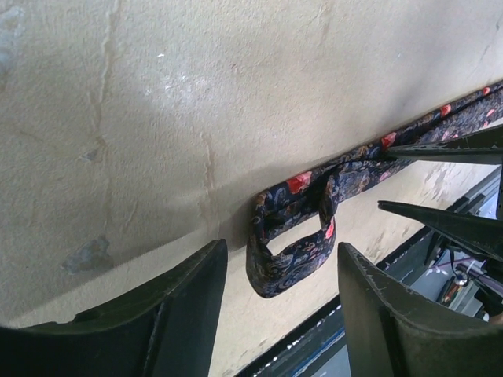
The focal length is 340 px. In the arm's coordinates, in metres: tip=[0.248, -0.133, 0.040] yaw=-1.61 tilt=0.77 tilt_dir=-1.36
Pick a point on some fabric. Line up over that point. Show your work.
Fabric: pixel (309, 195)
Where the gripper would land: (234, 206)
Gap right in the picture ≈ 0.047 m
Gap up in the picture ≈ -0.015 m, after correcting for the viewing angle (in raw pixels, the point is above the landing spot)
Picture right, in the arm's axes = (cos(yaw), sin(yaw)) = (cos(-1.61), sin(-1.61)) = (-0.039, -0.999)
Picture up, in the arm's axes = (-sin(yaw), cos(yaw)) = (0.999, -0.039)
Move = gap right × picture right + gap up × picture up = 0.047 × (-0.039, -0.999) + (-0.015) × (0.999, -0.039) = (-0.017, -0.046) m
Goal = tip + move = (0.248, -0.133) + (-0.017, -0.046) = (0.231, -0.179) m
Length of the move = √((-0.017)² + (-0.046)²) = 0.049 m
Lined up already (within 0.02 m)? 0.049 ≥ 0.02, so no
